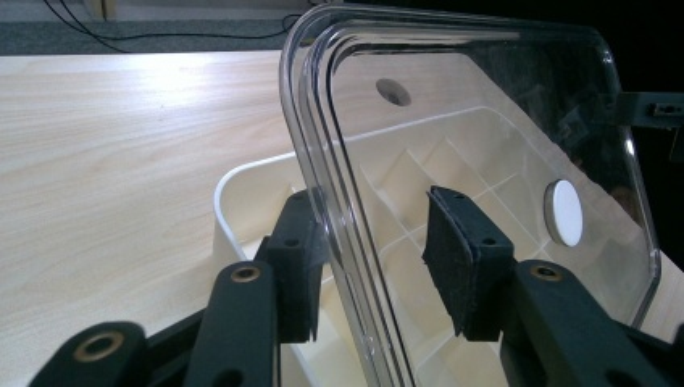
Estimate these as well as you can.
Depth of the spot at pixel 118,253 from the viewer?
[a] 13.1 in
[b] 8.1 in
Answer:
b
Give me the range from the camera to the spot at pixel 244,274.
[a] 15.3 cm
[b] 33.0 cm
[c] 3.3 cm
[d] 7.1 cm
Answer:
d
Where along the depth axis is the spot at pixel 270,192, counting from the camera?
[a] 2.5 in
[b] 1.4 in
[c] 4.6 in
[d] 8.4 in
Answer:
d
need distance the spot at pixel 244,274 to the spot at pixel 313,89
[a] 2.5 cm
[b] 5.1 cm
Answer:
b
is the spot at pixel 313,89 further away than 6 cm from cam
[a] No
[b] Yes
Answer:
b
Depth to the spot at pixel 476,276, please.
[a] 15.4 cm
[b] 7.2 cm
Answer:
b
